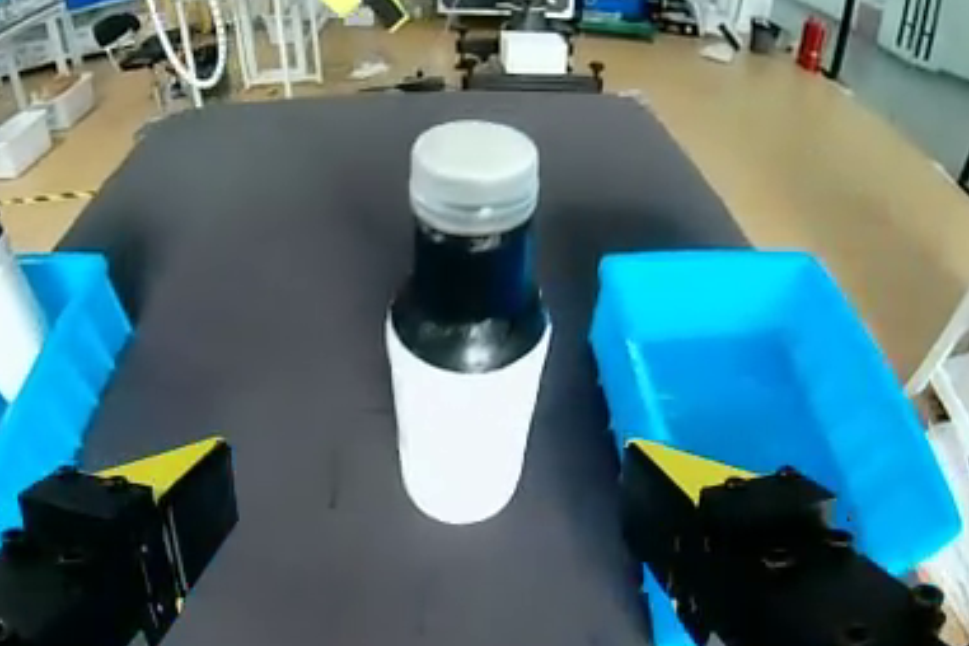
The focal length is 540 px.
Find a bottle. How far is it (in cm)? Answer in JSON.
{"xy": [466, 326], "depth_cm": 18.4}
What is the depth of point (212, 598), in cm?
21.7
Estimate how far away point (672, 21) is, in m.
3.646
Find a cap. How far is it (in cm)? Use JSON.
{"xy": [471, 181], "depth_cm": 15.6}
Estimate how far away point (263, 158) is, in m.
0.563
